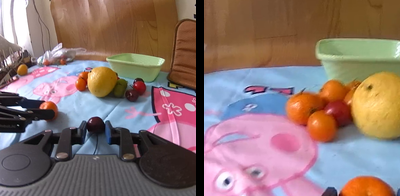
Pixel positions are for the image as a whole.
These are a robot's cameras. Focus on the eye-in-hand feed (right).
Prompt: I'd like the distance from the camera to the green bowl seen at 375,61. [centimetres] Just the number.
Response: 31.9

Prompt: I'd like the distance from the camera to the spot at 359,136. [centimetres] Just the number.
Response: 24.6

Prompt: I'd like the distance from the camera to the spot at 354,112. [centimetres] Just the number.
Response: 23.9

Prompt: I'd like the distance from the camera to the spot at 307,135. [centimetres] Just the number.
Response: 25.7

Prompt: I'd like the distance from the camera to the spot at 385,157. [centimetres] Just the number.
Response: 21.3

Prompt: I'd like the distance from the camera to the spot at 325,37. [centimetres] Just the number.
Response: 52.4

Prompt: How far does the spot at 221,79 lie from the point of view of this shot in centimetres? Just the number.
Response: 44.3

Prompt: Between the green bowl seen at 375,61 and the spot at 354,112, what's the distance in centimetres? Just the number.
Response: 11.0

